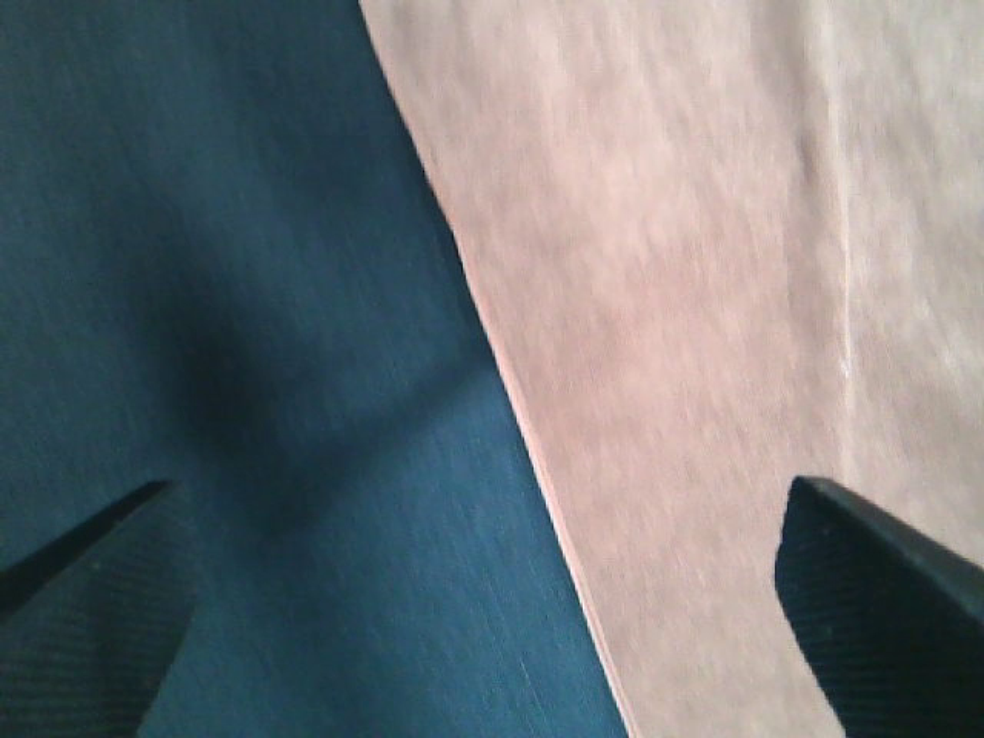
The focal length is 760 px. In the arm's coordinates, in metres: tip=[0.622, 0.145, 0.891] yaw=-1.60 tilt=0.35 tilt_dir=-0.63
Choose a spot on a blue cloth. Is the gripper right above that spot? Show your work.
Blue cloth: at (237, 314)
Spot straight below the gripper: (391, 387)
Error right in the picture ≈ -0.053 m
Error up in the picture ≈ 0.027 m
Picture right, in the arm's axes = (cos(yaw), sin(yaw)) = (cos(-1.60), sin(-1.60)) = (-0.029, -1.000)
Picture up, in the arm's axes = (-sin(yaw), cos(yaw)) = (1.000, -0.029)
Move = error right × picture right + error up × picture up = -0.053 × (-0.029, -1.000) + 0.027 × (1.000, -0.029) = (0.029, 0.052) m
Goal = tip + move = (0.622, 0.145) + (0.029, 0.052) = (0.651, 0.197) m
Distance to move = √(0.029² + 0.052²) = 0.060 m
Lined up (within 0.02 m)? 0.060 ≥ 0.02, so no
